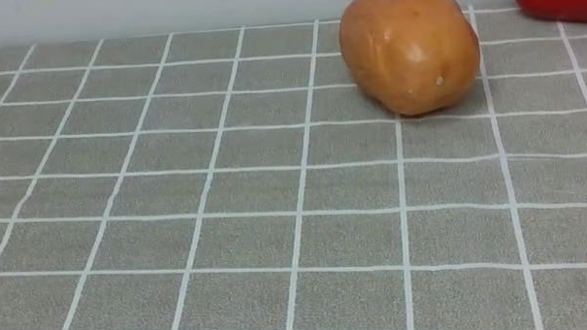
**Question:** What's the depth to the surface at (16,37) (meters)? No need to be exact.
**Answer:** 0.60 meters

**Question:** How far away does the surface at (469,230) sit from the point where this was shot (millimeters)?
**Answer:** 387 millimeters

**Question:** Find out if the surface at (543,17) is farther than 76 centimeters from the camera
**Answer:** No

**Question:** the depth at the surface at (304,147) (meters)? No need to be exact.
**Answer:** 0.45 meters

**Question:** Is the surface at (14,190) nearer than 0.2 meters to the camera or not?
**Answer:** No

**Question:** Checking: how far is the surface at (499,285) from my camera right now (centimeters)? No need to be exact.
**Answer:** 36 centimeters

